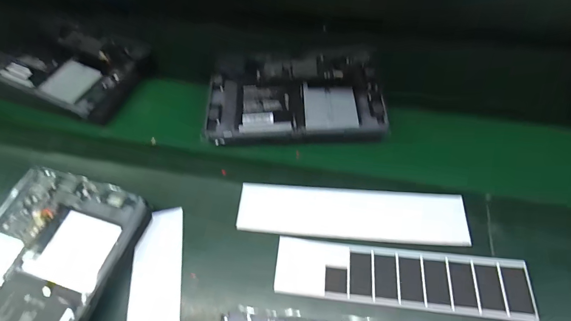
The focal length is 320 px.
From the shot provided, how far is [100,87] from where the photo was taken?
0.51 metres

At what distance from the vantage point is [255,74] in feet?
1.65

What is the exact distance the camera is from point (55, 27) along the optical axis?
0.59 m

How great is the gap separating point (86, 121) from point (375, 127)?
1.378 ft

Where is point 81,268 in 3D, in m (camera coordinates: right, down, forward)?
(-0.227, 0.120, 0.358)

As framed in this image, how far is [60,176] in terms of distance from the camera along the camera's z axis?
418 millimetres

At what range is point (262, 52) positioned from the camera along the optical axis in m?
0.53

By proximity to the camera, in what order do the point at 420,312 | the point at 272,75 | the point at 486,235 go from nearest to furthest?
1. the point at 420,312
2. the point at 486,235
3. the point at 272,75

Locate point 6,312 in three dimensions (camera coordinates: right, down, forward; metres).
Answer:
(-0.293, 0.160, 0.337)

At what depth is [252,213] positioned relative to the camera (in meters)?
0.40

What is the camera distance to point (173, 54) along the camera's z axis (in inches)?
21.90

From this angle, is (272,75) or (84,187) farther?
(272,75)

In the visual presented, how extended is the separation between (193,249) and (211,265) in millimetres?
29

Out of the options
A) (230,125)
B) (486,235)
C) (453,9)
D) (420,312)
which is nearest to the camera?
(420,312)

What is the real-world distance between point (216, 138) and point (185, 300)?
20.7cm

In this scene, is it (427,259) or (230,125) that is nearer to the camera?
(427,259)

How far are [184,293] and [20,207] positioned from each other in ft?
0.78

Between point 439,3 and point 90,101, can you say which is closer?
point 90,101

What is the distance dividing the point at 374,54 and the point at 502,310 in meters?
0.38

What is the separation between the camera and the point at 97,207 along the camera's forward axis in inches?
15.52

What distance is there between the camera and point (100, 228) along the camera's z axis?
38.0 cm

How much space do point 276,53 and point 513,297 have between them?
45.2 cm

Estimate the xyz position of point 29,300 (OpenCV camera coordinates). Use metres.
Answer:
(-0.272, 0.150, 0.342)
